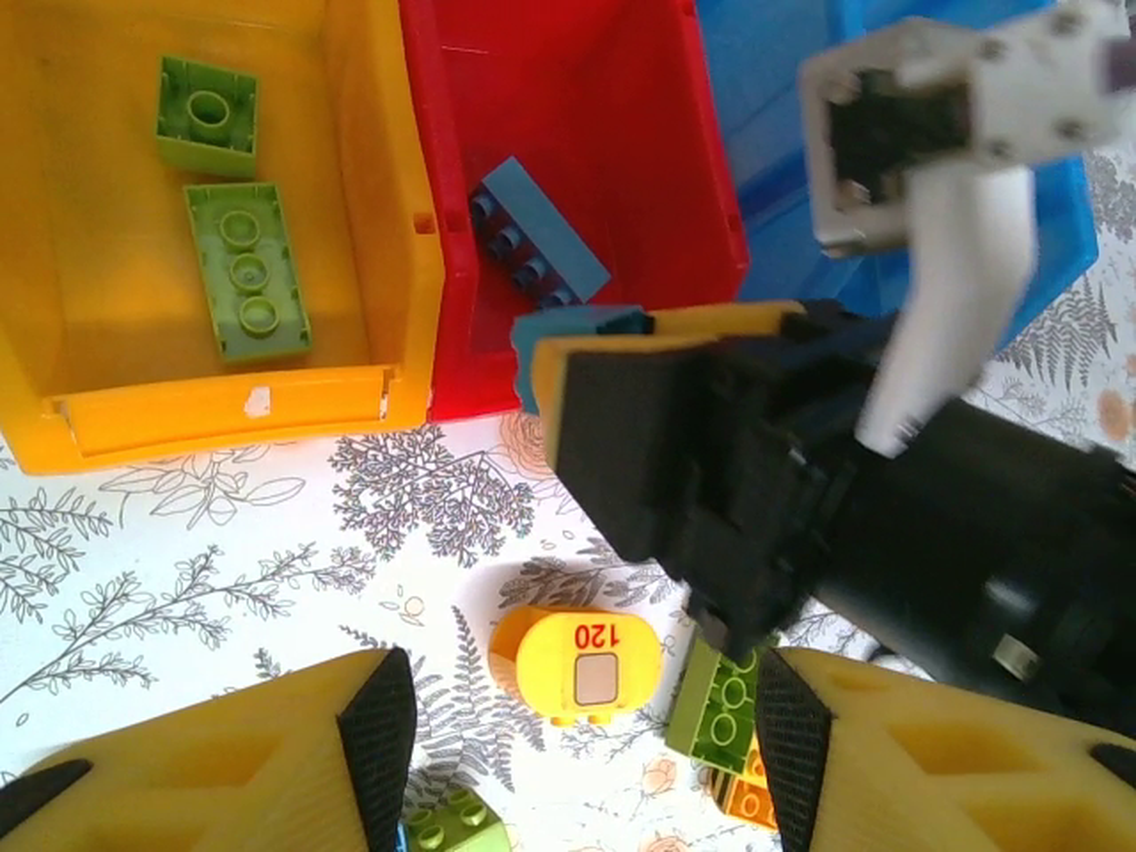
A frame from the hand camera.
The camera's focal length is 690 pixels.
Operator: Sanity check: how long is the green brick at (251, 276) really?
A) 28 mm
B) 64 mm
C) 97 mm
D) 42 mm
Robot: B) 64 mm
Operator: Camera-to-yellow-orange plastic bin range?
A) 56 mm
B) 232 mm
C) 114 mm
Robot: B) 232 mm
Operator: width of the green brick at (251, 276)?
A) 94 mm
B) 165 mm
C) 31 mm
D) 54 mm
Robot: C) 31 mm
